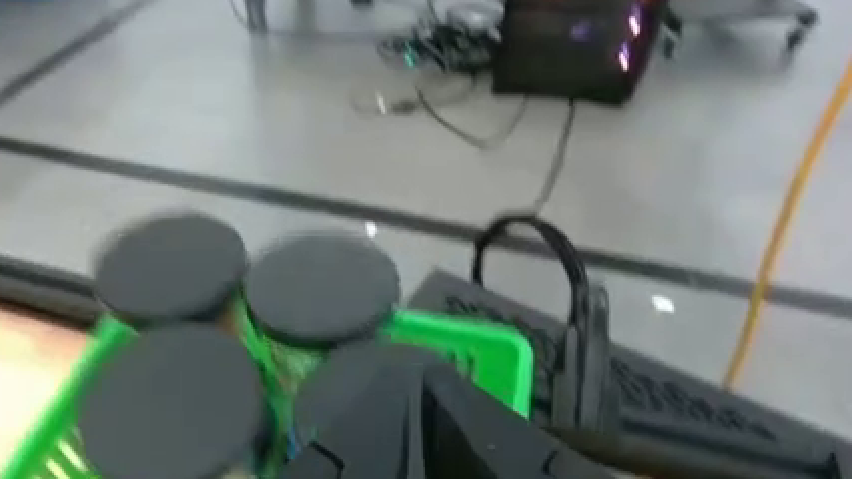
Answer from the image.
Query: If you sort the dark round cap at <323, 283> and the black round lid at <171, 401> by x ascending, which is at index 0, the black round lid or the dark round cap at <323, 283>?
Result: the black round lid
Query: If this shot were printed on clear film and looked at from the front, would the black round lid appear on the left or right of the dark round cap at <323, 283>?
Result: left
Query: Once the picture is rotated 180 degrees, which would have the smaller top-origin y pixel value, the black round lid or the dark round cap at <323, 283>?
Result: the black round lid
